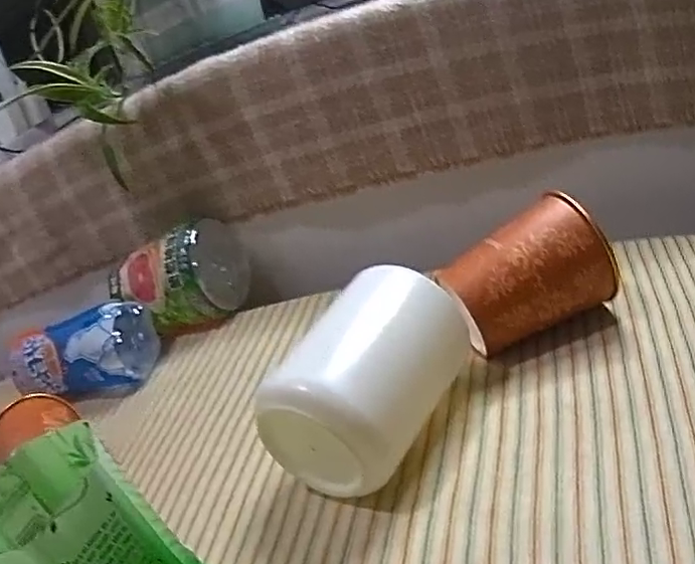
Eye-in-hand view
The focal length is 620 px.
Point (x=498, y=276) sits 31 cm from the camera.
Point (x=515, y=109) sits 42 cm from the camera.
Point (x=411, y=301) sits 29 cm from the camera.
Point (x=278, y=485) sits 30 cm from the camera.
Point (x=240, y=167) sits 48 cm from the camera.
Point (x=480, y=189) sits 46 cm from the camera.
